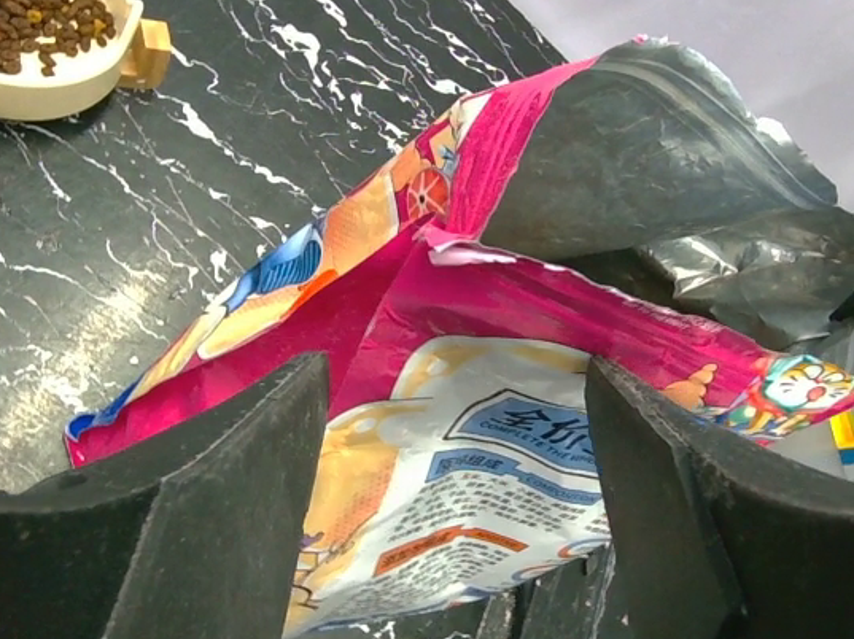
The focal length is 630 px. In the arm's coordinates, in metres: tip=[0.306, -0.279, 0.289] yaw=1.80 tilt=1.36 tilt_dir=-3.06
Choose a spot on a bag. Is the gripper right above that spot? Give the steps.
Bag: at (603, 302)
Spot straight below the gripper: (456, 368)
Gap right in the picture ~ 0.011 m
Gap up in the picture ~ 0.007 m
Picture right, in the arm's axes = (cos(yaw), sin(yaw)) = (cos(1.80), sin(1.80)) = (-0.227, 0.974)
Picture up, in the arm's axes = (-sin(yaw), cos(yaw)) = (-0.974, -0.227)
Move = gap right * picture right + gap up * picture up = 0.011 * (-0.227, 0.974) + 0.007 * (-0.974, -0.227) = (-0.009, 0.009) m
New position = tip + move = (0.306, -0.279) + (-0.009, 0.009) = (0.297, -0.270) m
Distance to move = sqrt((-0.009)**2 + 0.009**2) = 0.013 m
Lined up (within 0.02 m)? 0.013 < 0.02, so yes
